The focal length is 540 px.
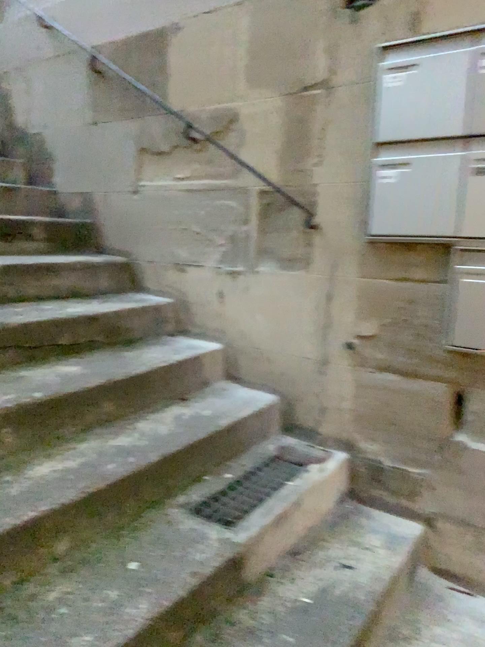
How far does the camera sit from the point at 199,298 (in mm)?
2369

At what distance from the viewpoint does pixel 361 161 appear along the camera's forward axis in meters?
1.85

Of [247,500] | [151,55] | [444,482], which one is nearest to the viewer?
[247,500]

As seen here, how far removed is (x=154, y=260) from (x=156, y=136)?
0.56m

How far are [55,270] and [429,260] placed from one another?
1530 mm

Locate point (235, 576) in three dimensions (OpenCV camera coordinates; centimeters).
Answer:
(-2, 68, 141)

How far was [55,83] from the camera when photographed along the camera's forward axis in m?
2.92

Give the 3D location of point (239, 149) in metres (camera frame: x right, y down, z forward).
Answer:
(-0.01, -0.67, 2.17)

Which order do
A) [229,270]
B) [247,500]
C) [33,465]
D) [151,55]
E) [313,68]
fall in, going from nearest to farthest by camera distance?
[33,465] → [247,500] → [313,68] → [229,270] → [151,55]

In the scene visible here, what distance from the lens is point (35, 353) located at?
1.91m

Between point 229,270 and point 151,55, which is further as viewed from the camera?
point 151,55

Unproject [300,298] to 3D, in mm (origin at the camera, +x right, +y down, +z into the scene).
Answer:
(224, -69, 2049)

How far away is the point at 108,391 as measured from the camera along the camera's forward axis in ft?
6.10

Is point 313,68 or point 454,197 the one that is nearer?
point 454,197

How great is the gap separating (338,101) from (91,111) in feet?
4.51

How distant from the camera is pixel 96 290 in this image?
2398 millimetres

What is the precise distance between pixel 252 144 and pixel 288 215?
0.33 m

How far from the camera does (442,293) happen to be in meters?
1.73

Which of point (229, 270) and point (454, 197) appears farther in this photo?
point (229, 270)

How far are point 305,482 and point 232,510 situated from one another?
0.33m

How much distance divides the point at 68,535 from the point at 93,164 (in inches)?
76.8

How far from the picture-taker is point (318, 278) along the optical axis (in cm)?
199

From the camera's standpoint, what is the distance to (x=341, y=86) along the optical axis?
1.87 m
